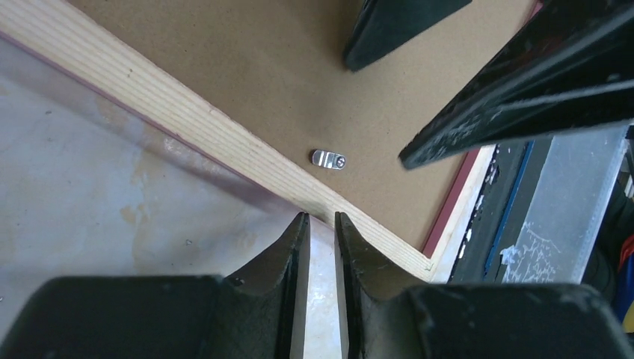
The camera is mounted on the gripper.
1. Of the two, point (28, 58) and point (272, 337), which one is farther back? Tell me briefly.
I'd go with point (28, 58).
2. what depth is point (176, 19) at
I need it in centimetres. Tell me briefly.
It's roughly 10.8 centimetres from the lens.
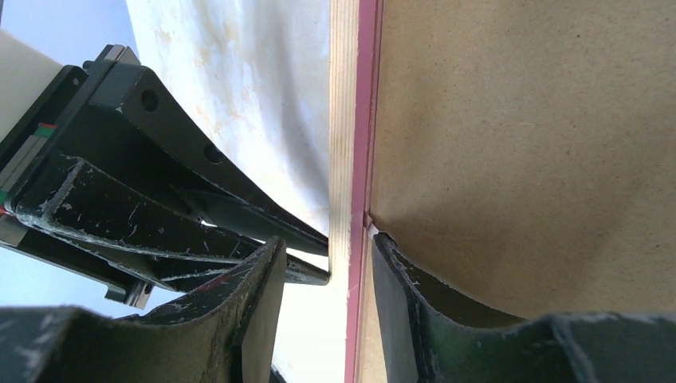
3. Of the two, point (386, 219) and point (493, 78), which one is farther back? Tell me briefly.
I'd go with point (386, 219).
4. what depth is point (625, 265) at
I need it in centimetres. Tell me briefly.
It's roughly 7.7 centimetres from the lens.
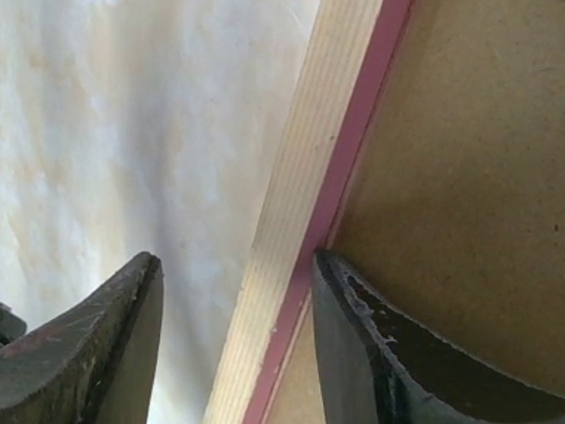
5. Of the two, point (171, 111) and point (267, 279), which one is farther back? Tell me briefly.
I'd go with point (171, 111).
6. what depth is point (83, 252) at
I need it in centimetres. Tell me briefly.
It's roughly 30.8 centimetres from the lens.
